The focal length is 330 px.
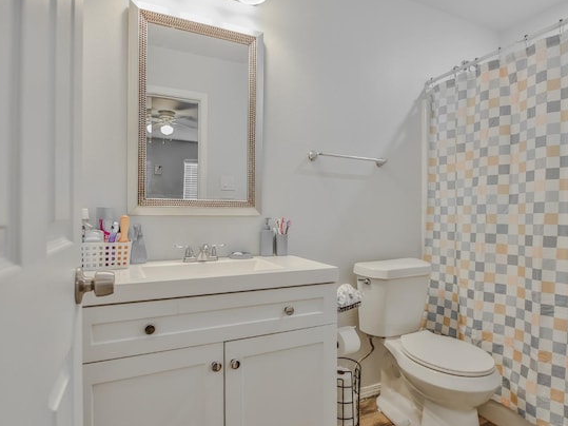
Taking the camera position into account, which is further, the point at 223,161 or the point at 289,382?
the point at 223,161

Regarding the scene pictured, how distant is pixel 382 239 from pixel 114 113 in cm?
161

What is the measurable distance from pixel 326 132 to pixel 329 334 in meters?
1.12

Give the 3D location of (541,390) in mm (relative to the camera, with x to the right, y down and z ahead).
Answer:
(1180, 814, 1497)

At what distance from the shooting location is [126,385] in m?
1.05

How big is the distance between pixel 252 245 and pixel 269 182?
0.34 metres

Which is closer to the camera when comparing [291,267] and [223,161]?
[291,267]

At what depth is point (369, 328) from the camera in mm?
1833

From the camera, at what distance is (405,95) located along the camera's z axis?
2159 mm

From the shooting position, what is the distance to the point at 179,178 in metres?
1.58

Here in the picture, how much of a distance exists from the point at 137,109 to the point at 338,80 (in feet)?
3.70

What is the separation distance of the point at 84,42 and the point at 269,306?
4.34 ft

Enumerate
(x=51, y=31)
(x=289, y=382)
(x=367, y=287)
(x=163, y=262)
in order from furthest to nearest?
(x=367, y=287)
(x=163, y=262)
(x=289, y=382)
(x=51, y=31)

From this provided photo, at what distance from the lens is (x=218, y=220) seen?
1.66 metres

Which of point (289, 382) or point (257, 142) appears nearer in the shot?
point (289, 382)

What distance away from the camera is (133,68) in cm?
148

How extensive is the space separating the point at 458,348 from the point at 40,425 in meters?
1.76

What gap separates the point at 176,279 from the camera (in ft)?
3.58

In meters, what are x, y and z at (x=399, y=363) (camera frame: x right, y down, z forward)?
(0.57, 0.74, 1.62)

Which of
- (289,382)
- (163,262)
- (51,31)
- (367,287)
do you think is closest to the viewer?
(51,31)

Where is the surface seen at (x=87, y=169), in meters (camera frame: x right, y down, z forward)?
(-0.83, -0.18, 1.42)

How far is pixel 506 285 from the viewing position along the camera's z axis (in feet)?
5.52

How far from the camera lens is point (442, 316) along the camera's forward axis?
201cm
